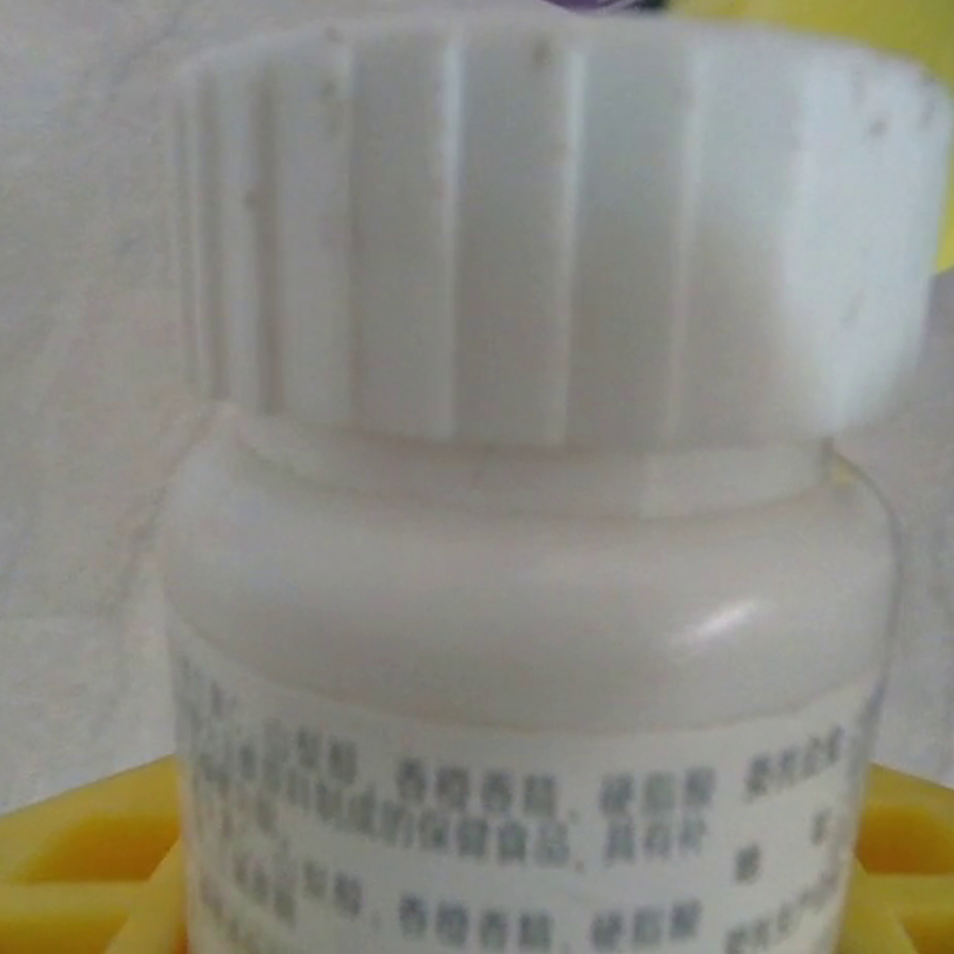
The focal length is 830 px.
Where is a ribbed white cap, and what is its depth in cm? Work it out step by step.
Pixel: (526, 232)
Edges: (552, 445), (566, 17)
Size in pixels = sqrt((566 - 552)**2 + (445 - 17)**2) = 428 px
True size ~ 2.3 cm
Depth = focal length * true size / size in pixels = 830 * 2.3 / 428 = 4.5 cm
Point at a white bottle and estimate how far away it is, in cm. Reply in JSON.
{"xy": [530, 568], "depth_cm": 4.8}
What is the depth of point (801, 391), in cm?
5.0
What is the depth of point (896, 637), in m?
0.358
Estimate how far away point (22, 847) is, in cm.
6.3
